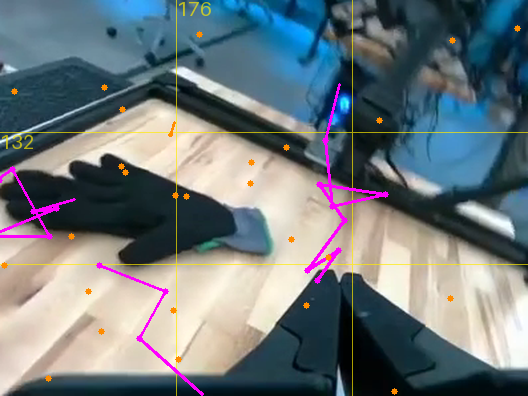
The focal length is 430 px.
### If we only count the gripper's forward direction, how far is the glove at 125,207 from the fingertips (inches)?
13.9 inches

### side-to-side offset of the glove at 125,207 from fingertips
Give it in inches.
8.1 inches to the left

